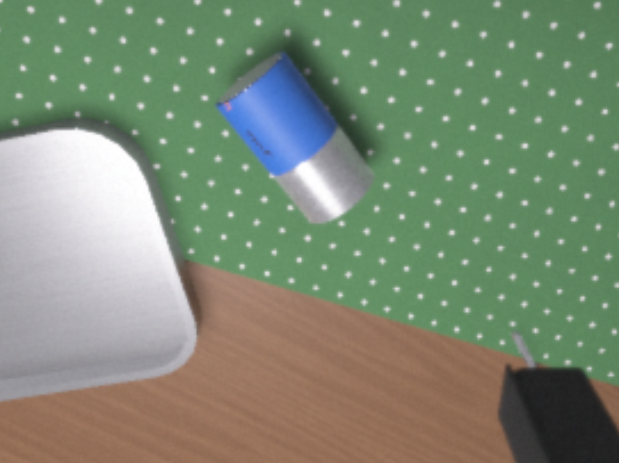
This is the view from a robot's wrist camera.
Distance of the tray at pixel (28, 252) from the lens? 30.5 centimetres
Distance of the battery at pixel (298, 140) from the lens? 24.5 centimetres
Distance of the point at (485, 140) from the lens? 27.6 centimetres
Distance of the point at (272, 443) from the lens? 36.5 centimetres
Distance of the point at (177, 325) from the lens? 32.2 centimetres
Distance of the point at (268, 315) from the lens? 32.5 centimetres
